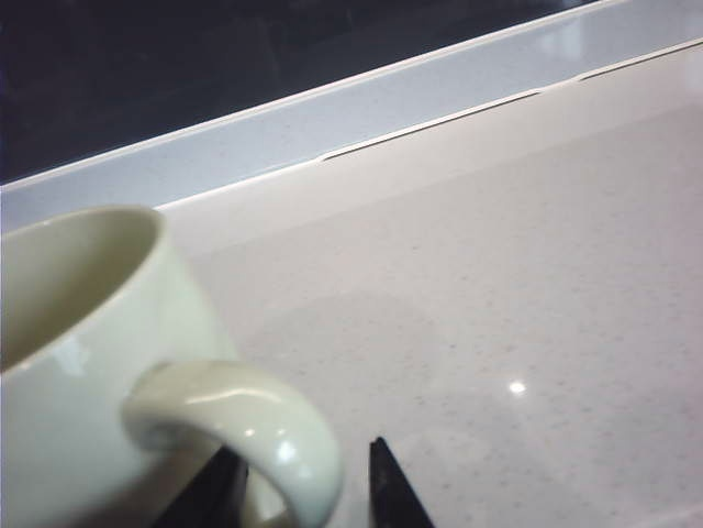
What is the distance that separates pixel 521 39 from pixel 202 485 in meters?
0.418

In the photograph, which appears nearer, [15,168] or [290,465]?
[290,465]

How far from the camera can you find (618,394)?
0.155m

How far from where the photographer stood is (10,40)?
38.3 cm

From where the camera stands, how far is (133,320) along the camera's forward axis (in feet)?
0.329

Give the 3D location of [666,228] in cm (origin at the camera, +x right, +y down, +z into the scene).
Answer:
(13.6, -1.5, 22.2)

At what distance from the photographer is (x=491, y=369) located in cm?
17.7

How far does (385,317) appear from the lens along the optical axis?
0.219 meters

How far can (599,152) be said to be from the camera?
30.5cm

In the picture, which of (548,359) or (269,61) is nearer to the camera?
(548,359)

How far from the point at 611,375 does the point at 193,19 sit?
0.384 m

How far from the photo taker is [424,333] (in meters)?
0.203

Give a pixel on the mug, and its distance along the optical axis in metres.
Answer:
[77,331], 0.089 metres

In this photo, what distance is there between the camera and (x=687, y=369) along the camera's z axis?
0.156m

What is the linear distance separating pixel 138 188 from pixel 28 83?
0.116 meters

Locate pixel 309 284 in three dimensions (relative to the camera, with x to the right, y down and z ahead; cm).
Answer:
(-2.5, 1.1, 26.1)

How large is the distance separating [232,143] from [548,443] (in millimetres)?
342

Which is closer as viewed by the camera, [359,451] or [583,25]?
[359,451]

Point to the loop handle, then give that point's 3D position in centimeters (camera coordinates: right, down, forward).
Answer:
(243, 418), at (-1.9, 2.6, 8.4)
